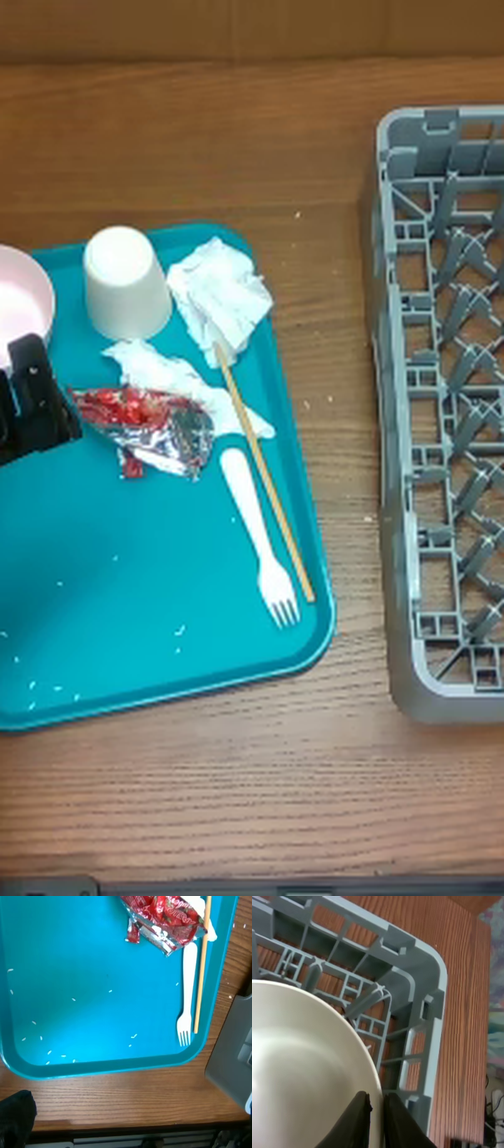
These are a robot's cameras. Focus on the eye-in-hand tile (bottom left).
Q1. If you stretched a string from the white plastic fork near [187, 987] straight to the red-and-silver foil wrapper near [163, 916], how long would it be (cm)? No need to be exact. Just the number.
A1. 12

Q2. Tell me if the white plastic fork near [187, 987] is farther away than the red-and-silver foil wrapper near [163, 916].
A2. yes

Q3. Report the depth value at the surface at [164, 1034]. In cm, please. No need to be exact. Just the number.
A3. 36

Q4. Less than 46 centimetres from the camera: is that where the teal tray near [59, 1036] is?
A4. yes

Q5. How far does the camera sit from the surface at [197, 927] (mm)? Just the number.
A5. 226

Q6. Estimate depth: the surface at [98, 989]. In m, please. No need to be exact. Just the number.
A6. 0.31

